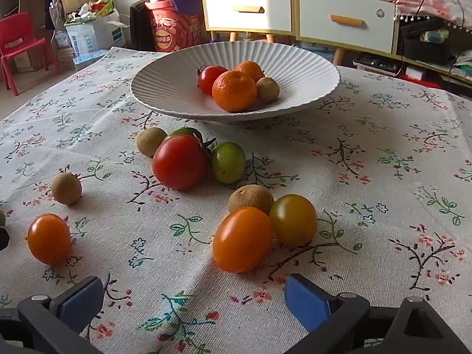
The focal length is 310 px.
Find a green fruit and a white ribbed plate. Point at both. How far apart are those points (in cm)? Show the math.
Green fruit: at (227, 162), depth ~ 21.4 cm
White ribbed plate: at (167, 85), depth ~ 31.8 cm
Gap in the image plane ~ 11.4 cm
Depth gap = 31.8 - 21.4 = 10.4 cm
Total distance = sqrt(gap in the image plane**2 + depth gap**2) = sqrt(11.4**2 + 10.4**2) = 15.4 cm
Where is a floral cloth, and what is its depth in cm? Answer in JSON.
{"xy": [414, 177], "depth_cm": 20.2}
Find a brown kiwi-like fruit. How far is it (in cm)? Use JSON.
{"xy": [257, 196], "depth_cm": 18.2}
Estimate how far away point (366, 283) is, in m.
0.15
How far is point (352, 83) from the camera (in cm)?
33.3
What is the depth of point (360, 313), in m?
0.08
